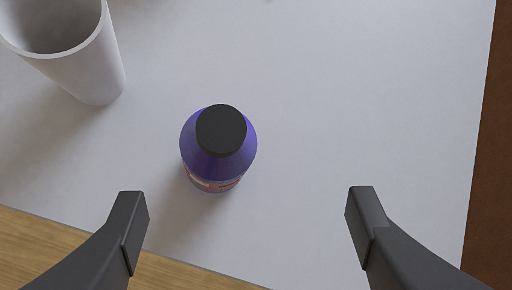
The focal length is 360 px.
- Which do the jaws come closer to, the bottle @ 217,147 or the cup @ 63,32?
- The bottle
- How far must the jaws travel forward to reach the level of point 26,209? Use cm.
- 9.9 centimeters
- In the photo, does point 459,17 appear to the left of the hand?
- No
